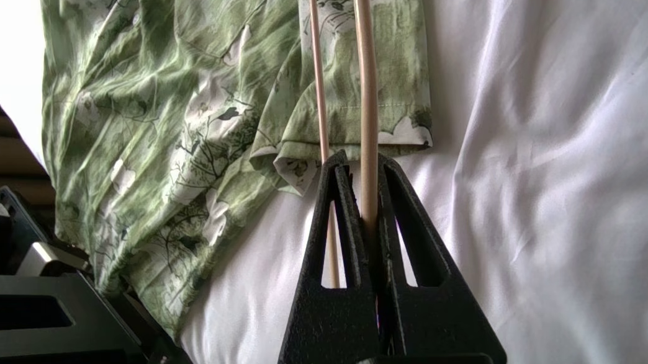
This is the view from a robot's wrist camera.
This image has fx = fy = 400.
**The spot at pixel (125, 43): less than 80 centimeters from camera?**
yes

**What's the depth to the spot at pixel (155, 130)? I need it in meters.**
Depth: 0.411 meters.

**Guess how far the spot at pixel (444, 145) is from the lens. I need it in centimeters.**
It's 23.1 centimeters away.

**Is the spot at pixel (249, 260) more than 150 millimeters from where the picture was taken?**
yes

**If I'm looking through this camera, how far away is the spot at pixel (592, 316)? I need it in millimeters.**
About 186 millimeters from the camera.

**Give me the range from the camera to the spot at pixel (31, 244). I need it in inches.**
Somewhere near 24.0 inches.

